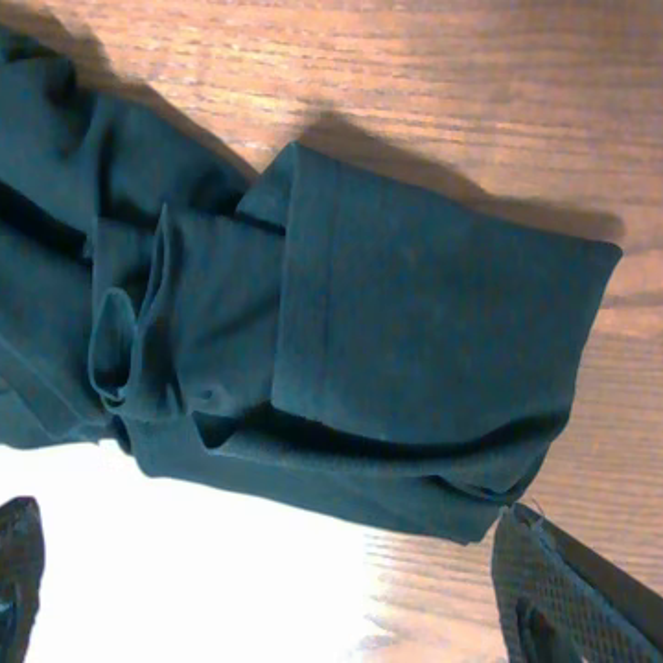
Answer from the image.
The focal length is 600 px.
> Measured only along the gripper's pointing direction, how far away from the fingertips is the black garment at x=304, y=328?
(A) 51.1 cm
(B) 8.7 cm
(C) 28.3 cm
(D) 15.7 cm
D
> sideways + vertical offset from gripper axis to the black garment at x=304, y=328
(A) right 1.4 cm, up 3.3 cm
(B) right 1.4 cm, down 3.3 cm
B
